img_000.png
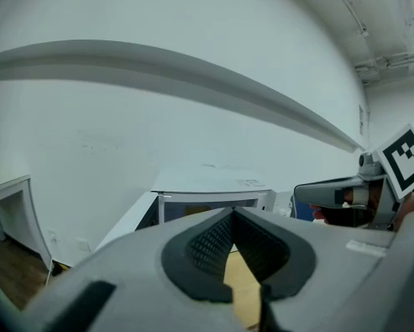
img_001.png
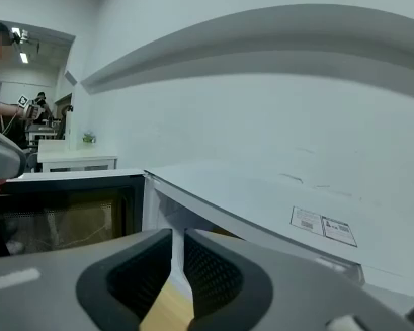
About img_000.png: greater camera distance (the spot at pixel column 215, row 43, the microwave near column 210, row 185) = spot at pixel column 215, row 43
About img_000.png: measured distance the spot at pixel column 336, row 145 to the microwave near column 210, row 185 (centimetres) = 187.4
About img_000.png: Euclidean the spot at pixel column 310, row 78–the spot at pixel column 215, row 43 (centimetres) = 82.2
